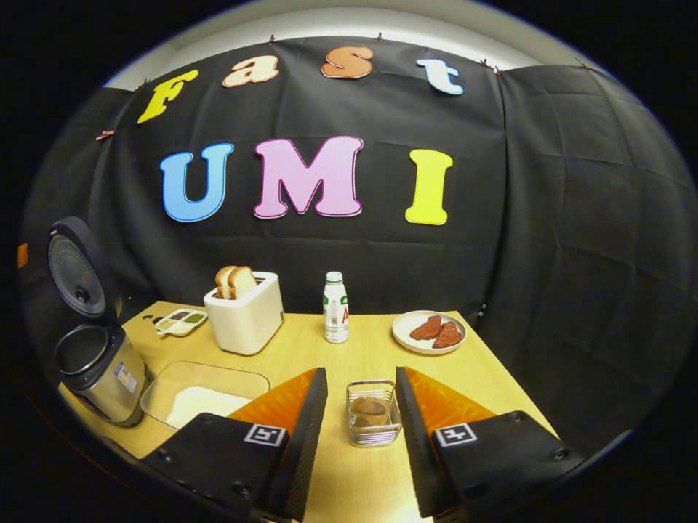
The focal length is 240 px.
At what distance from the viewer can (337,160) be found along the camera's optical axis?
69.8 cm

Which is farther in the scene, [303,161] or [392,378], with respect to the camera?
[303,161]

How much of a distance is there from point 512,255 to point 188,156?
52.03 inches

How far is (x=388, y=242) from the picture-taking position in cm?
77.9

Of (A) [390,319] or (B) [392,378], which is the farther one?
(A) [390,319]

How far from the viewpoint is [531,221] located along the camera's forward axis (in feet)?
2.250

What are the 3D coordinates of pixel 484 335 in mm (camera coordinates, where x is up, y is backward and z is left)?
(-375, -862, -603)

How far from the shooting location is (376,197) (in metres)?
0.737

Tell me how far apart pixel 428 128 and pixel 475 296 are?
2.586 ft

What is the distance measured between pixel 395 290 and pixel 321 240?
0.337 metres

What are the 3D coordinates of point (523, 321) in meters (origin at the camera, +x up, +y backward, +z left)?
(-0.272, -0.710, -0.695)

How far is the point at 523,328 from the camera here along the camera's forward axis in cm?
70.1

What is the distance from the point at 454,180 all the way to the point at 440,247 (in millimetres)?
291

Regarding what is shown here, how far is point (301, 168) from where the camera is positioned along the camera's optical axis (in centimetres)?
69.6

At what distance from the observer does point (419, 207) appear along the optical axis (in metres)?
0.754

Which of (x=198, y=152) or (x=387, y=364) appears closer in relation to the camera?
(x=387, y=364)

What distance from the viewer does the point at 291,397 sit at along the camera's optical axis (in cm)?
9.7
